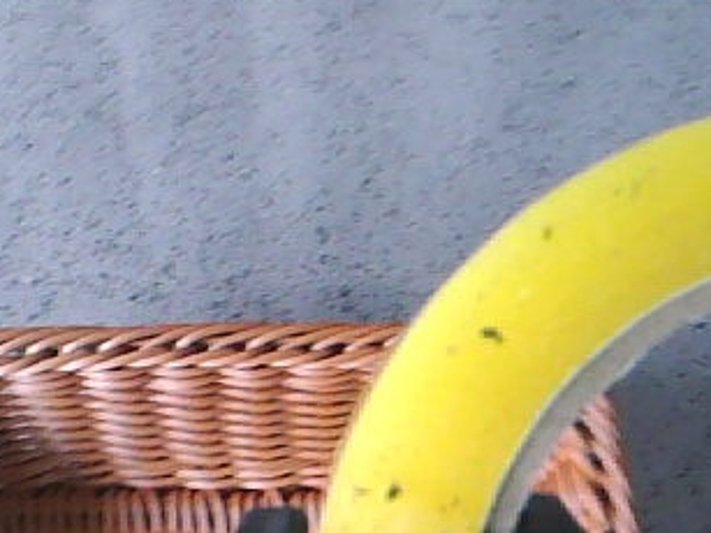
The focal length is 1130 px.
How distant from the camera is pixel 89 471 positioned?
1.283 ft

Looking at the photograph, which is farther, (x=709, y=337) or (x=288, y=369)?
(x=709, y=337)

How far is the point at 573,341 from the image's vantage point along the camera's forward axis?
94mm

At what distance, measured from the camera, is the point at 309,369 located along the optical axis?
1.200 ft

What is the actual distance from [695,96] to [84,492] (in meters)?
0.307

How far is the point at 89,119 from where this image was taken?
1.573 feet

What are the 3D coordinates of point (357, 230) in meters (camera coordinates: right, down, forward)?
(0.001, -0.015, 0.459)

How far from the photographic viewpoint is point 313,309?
441 mm

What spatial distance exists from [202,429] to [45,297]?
99 millimetres

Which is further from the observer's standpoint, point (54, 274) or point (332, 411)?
point (54, 274)

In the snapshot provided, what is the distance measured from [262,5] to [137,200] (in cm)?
11.3

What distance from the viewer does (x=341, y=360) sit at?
1.187 ft

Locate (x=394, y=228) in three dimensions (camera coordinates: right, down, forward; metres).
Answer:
(0.016, -0.016, 0.461)

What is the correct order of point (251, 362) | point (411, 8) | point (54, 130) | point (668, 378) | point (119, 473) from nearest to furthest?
point (251, 362) → point (119, 473) → point (668, 378) → point (54, 130) → point (411, 8)

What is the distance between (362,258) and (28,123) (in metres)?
0.149

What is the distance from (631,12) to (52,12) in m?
0.259

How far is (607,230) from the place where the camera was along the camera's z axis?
95 mm

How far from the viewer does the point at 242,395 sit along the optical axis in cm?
37.1

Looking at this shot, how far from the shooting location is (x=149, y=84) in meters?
0.490

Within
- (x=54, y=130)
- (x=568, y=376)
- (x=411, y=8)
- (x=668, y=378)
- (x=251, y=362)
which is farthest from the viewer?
(x=411, y=8)

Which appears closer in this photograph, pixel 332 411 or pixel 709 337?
pixel 332 411

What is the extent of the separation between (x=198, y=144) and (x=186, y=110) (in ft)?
0.060

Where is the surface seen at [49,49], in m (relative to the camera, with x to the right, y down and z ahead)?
(-0.129, -0.092, 0.496)
